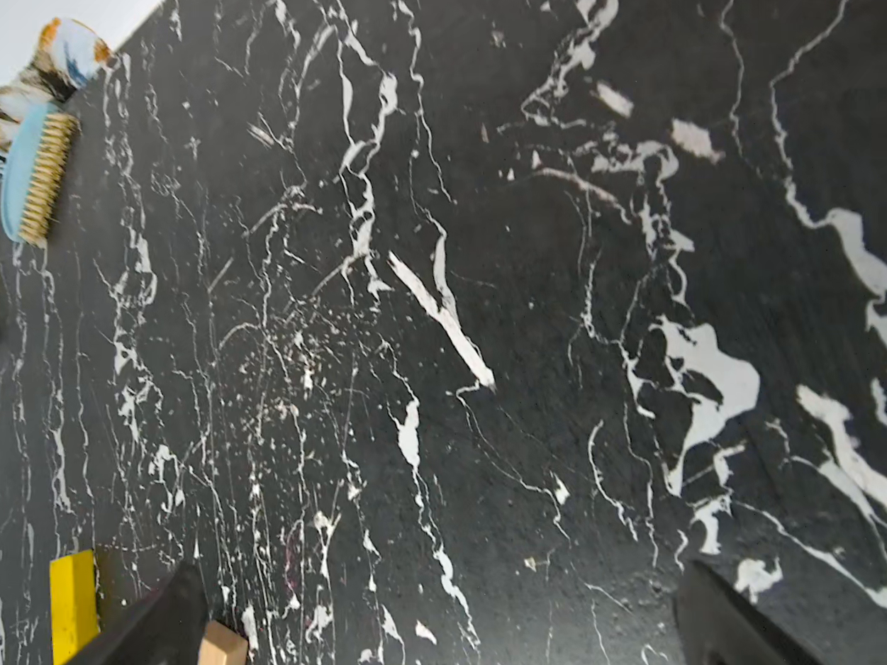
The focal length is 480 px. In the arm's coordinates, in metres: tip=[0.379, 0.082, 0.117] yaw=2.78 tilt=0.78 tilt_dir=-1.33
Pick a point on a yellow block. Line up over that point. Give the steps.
Yellow block: pixel (73, 570)
Where the gripper would land: (577, 494)
Offset right in the image ≈ -0.339 m
Offset up in the image ≈ -0.078 m
Image right, in the arm's axes = (cos(yaw), sin(yaw)) = (cos(2.78), sin(2.78)) = (-0.935, 0.354)
Image up, in the arm's axes = (-sin(yaw), cos(yaw)) = (-0.354, -0.935)
Move = offset right × image right + offset up × image up = -0.339 × (-0.935, 0.354) + (-0.078) × (-0.354, -0.935) = (0.345, -0.047) m
New position = tip + move = (0.379, 0.082) + (0.345, -0.047) = (0.724, 0.035) m
Distance to move = √(0.345² + (-0.047)²) = 0.348 m
Lined up to begin with (within 0.02 m)? 0.348 ≥ 0.02, so no
